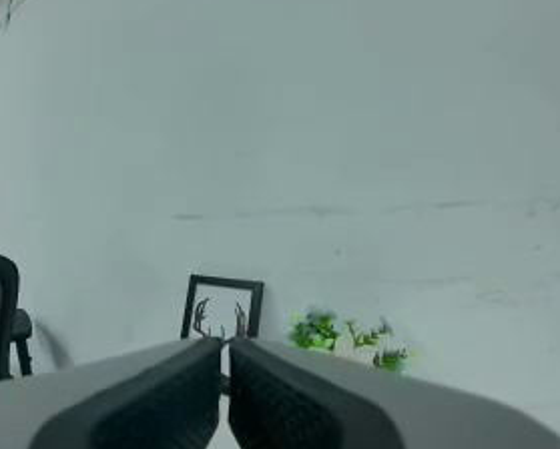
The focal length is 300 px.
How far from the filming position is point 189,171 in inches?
23.03

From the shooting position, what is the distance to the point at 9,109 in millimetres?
947

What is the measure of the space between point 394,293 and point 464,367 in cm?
15.8

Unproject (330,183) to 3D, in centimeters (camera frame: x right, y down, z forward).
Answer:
(8.1, -6.5, 48.7)

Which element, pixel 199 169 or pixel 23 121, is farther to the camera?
pixel 23 121

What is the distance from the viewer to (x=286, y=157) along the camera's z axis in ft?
1.679

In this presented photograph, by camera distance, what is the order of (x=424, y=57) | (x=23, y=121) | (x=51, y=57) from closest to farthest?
(x=424, y=57) → (x=51, y=57) → (x=23, y=121)

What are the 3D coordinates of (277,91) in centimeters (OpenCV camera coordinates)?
(0.2, -23.6, 50.9)

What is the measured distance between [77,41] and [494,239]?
1.187 m

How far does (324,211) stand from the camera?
0.493 m

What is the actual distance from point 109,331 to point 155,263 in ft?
0.890

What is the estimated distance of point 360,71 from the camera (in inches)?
17.99

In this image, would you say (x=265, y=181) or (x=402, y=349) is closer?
(x=402, y=349)

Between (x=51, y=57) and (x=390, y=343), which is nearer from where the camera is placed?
(x=390, y=343)

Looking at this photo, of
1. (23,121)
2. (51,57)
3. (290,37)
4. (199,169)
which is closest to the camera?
(290,37)

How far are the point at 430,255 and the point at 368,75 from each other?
29.2 centimetres

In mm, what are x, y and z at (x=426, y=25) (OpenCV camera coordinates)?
(246, -306, 412)

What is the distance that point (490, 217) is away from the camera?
0.405 m

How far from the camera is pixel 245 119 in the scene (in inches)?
21.03

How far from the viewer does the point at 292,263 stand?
20.32 inches

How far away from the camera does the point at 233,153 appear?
54.7cm

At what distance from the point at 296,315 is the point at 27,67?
1383 millimetres

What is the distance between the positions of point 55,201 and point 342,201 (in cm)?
85.2
